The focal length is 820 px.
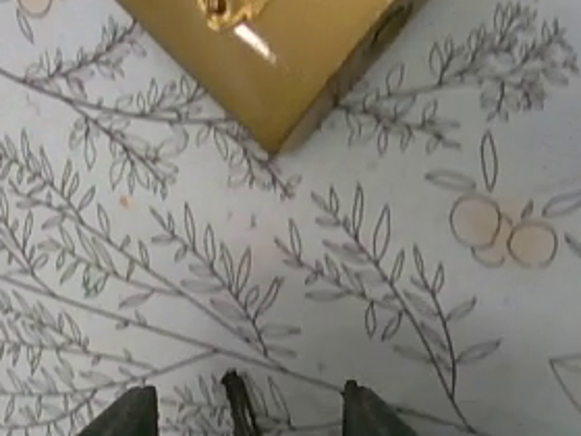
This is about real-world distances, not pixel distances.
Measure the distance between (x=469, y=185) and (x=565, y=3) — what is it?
3.3cm

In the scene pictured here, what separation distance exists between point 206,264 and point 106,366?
3.6 centimetres

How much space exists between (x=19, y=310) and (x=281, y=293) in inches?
2.62

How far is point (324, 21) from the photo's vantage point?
0.442 feet

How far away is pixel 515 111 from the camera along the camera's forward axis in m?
0.142

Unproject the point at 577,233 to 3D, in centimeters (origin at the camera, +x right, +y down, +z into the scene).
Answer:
(4.9, 0.3, 14.1)

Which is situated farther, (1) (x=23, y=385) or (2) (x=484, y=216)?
(1) (x=23, y=385)

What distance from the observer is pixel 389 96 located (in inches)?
5.89

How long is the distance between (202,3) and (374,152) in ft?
0.132

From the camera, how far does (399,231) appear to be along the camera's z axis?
152 millimetres

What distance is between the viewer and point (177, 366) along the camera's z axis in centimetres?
17.3

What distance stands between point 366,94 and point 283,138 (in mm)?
19

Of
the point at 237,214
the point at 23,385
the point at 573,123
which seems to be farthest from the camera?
the point at 23,385

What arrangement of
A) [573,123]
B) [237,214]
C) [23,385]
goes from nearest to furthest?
[573,123], [237,214], [23,385]

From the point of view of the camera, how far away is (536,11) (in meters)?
0.139

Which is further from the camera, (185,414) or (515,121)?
(185,414)

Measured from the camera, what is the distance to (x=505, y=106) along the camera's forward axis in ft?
0.468

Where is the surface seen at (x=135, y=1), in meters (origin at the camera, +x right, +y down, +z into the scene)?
(-0.028, -0.039, 0.150)

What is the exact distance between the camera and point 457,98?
0.145 m

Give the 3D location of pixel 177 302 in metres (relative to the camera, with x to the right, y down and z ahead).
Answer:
(-0.024, 0.018, 0.171)

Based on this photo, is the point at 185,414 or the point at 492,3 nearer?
the point at 492,3

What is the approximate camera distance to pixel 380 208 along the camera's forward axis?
6.01 inches
